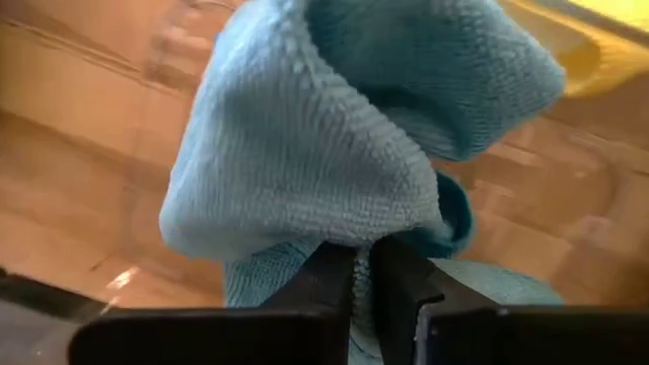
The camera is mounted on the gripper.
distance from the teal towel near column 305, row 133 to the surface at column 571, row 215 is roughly 14 centimeters
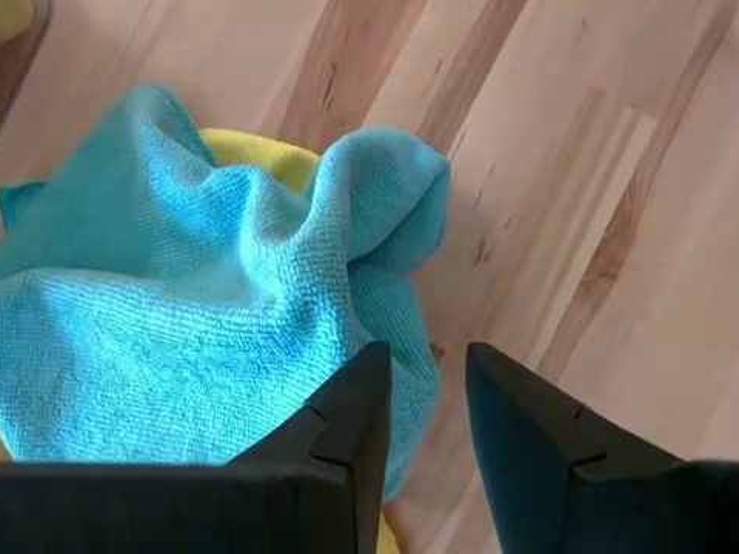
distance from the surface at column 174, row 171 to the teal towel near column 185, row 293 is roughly 5 centimeters
